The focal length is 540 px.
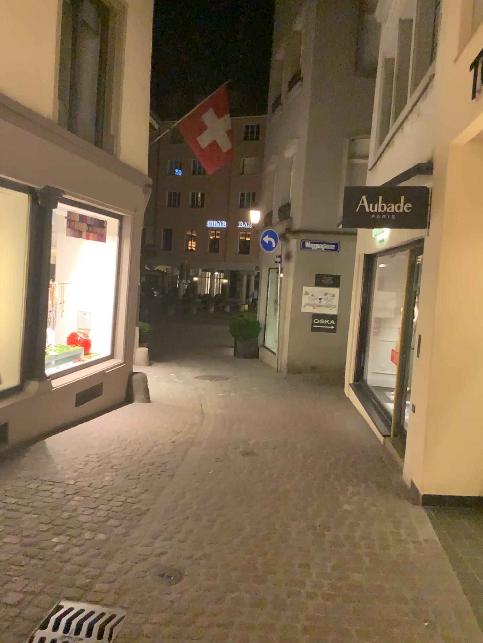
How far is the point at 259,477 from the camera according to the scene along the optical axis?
4.73m

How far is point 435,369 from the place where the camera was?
14.0ft

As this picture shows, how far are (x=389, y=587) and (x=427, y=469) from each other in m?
1.54

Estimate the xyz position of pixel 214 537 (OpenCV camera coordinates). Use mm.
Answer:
(-175, 1461, 3502)

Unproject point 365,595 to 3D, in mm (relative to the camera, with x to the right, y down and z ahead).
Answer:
(674, 1526, 2906)

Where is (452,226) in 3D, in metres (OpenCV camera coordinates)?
(1.63, -0.68, 4.12)

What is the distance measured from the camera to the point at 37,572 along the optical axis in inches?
116

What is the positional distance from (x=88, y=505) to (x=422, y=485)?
2.63 meters

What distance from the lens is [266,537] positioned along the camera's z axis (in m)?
3.55

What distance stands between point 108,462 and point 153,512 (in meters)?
1.14

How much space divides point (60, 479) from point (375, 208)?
3.52 m

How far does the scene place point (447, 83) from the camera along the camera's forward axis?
393 centimetres

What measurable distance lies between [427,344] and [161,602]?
2762 millimetres

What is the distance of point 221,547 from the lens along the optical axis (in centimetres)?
337

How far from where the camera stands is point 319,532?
3.67 m

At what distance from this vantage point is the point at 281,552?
11.0ft

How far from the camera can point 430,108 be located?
4.21 m
